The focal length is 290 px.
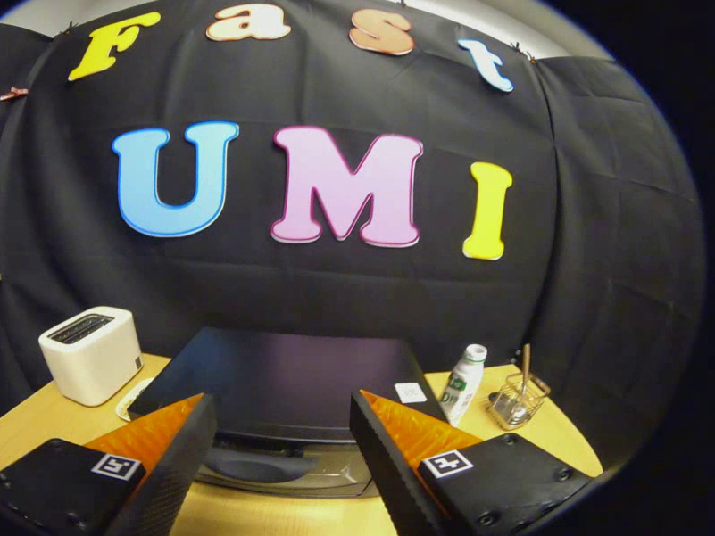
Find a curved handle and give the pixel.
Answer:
[257, 466]

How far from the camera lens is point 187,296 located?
25.19 inches

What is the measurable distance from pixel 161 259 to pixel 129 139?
0.39 metres

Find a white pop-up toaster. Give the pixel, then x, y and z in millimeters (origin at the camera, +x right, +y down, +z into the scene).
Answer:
(92, 354), at (-439, 174, 323)

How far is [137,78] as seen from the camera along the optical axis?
0.47 meters

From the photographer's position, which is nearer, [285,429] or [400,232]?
[285,429]

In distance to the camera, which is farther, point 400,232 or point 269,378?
point 400,232

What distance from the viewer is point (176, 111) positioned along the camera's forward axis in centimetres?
53.8

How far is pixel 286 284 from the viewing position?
694mm

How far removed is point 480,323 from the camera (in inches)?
34.27

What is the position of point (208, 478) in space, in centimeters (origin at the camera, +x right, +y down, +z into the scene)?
(-16.5, 31.1, 24.0)

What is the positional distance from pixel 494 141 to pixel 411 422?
3.166ft

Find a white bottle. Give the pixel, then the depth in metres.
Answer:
(463,384), 0.436 metres

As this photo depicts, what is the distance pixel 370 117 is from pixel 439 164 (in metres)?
0.23

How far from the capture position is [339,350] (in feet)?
1.34

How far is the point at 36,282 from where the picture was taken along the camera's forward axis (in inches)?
17.65

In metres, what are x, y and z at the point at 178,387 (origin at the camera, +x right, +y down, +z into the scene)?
(-0.195, 0.160, 0.262)

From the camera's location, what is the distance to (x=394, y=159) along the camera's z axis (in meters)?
0.70

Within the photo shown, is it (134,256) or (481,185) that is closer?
(134,256)

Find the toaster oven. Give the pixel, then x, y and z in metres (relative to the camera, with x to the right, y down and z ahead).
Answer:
(279,375), at (-0.090, 0.152, 0.328)

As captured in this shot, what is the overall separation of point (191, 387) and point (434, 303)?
673mm
